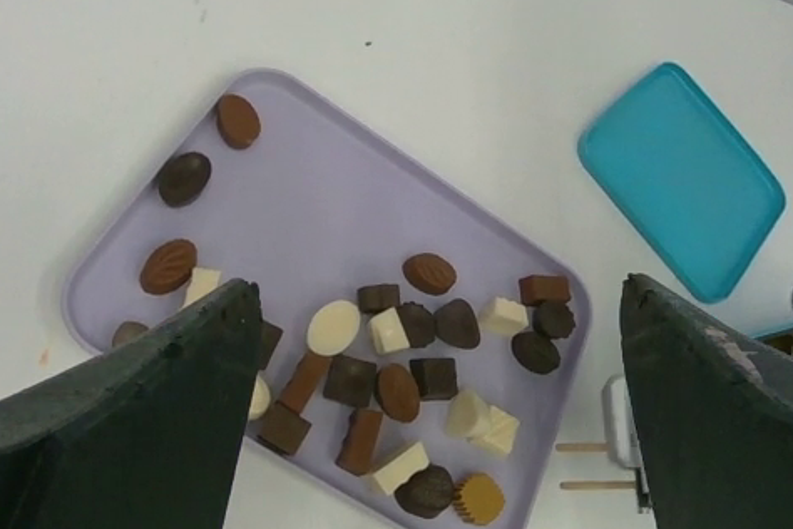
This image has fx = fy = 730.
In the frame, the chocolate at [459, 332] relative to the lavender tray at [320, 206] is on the right.
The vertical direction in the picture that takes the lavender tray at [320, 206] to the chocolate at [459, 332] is down.
